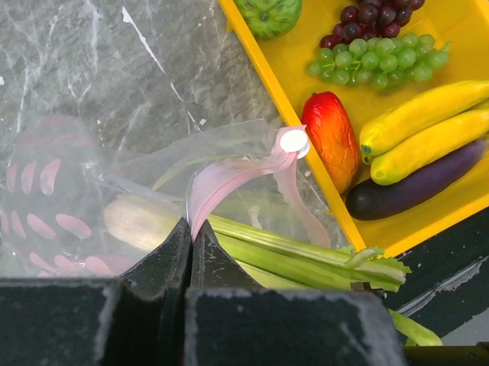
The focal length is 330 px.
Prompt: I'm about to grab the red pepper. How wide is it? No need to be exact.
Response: Looks like 4 centimetres.

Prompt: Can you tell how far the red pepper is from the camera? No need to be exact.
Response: About 35 centimetres.

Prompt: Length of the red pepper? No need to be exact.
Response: Somewhere around 11 centimetres.

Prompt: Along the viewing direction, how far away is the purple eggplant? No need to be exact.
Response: Looks like 35 centimetres.

